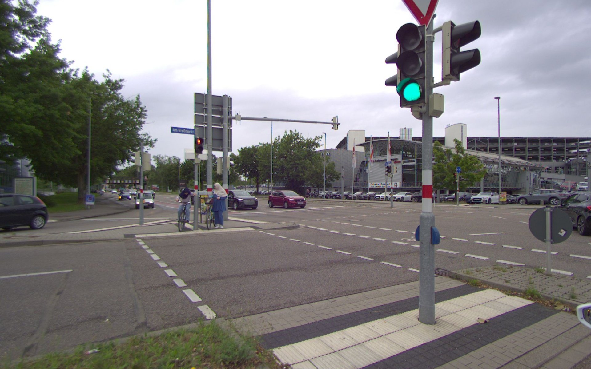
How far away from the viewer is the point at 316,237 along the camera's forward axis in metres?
8.85

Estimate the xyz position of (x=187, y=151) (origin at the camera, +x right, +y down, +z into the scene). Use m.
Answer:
(-4.90, -1.53, 13.46)

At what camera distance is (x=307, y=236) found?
29.7 feet

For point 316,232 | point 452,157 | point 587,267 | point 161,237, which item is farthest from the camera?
point 452,157

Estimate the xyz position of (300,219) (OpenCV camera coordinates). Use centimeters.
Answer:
(11, 144, 1404)

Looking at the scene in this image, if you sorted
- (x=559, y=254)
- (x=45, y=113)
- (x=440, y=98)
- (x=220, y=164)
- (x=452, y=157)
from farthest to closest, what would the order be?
(x=452, y=157), (x=45, y=113), (x=220, y=164), (x=559, y=254), (x=440, y=98)

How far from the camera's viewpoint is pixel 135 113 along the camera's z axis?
3343 cm

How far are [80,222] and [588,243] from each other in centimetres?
1874

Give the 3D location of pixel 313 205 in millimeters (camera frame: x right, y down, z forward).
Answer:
(1288, 1459, 24600)

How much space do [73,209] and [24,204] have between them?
1214 cm

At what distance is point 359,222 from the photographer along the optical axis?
41.7 feet

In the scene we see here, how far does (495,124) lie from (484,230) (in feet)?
80.4

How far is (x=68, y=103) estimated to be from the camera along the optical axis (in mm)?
20925

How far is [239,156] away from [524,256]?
6191cm

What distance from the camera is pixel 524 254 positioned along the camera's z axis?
691 centimetres

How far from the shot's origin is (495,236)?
913 centimetres

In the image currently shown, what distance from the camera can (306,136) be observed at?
195 feet

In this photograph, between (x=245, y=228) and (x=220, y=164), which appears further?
(x=220, y=164)

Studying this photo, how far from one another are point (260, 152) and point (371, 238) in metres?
50.3

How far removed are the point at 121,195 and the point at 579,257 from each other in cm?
5949

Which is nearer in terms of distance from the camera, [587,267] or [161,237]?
[587,267]

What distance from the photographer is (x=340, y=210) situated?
19.3 metres
